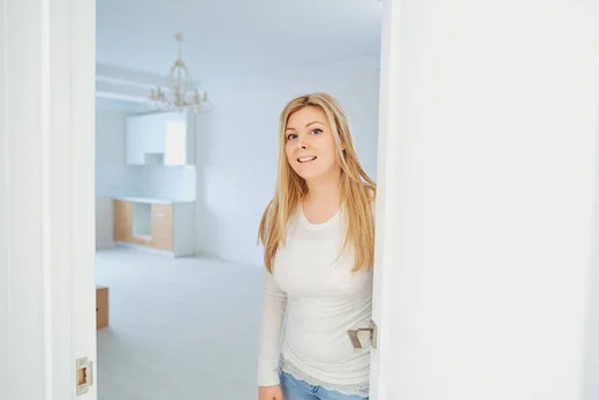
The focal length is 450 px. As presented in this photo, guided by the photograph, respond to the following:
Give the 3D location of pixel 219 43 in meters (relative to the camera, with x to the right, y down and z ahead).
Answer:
(-0.87, -1.71, 4.89)

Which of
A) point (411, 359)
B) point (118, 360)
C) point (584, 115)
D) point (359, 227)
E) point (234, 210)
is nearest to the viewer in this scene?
point (584, 115)

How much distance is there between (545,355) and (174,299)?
454 cm

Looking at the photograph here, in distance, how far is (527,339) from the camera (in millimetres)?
543

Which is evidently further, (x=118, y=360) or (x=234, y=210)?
(x=234, y=210)

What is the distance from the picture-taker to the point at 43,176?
2.62ft

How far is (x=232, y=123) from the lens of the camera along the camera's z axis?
22.2ft

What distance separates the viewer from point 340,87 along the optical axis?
17.9 ft

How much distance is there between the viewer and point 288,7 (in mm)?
3807

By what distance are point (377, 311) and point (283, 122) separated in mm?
607

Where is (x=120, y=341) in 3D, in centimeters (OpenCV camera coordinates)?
(-137, 108, 342)

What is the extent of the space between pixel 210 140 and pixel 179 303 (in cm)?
328

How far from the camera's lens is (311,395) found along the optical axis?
124 centimetres

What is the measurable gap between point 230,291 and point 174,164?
9.86ft

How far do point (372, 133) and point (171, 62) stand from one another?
2.76 m

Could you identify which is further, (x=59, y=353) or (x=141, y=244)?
(x=141, y=244)

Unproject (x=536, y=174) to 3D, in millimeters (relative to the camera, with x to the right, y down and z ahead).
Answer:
(283, -30, 528)

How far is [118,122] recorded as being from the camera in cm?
822

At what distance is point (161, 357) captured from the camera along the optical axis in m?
3.16

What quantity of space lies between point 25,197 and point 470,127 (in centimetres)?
75

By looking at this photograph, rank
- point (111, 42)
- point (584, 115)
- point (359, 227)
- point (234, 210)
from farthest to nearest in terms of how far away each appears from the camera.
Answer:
point (234, 210), point (111, 42), point (359, 227), point (584, 115)

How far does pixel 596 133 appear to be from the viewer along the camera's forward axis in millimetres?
461

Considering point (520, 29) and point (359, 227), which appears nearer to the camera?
point (520, 29)
